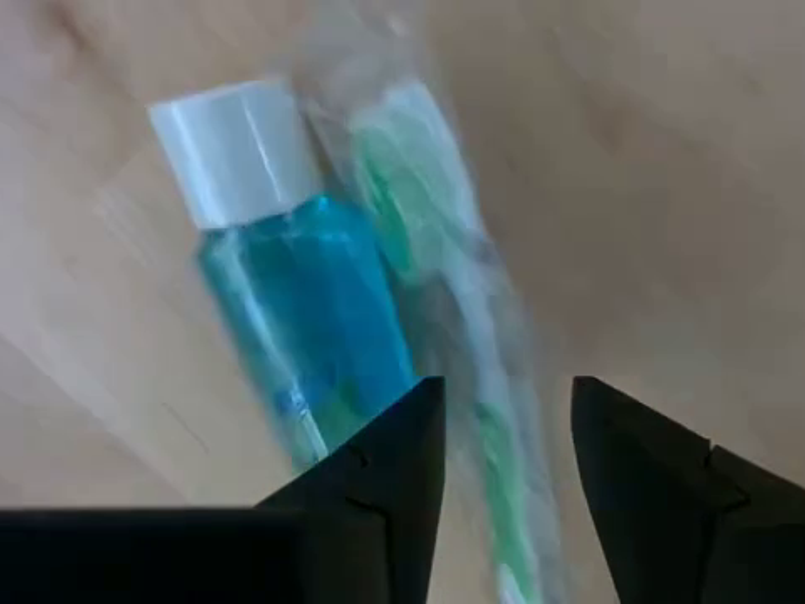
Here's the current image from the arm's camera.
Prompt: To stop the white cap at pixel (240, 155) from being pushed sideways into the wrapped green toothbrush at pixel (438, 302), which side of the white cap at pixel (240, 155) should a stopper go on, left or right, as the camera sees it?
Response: Right.

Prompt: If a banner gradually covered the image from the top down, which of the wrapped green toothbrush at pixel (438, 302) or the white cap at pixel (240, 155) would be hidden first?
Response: The white cap.

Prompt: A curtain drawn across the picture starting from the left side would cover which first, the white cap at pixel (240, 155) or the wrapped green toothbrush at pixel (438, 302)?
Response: The white cap.

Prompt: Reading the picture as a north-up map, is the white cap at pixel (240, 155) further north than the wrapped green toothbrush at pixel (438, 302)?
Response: Yes.

